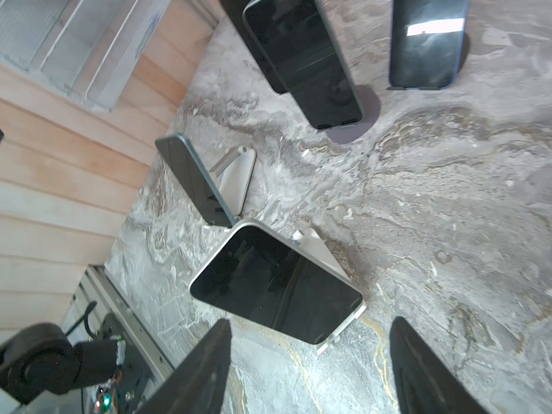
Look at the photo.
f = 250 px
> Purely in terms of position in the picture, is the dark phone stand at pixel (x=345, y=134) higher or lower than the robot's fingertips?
Higher.
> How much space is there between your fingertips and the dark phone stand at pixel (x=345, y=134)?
About 0.277 m.
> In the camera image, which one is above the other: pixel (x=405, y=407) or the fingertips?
The fingertips.
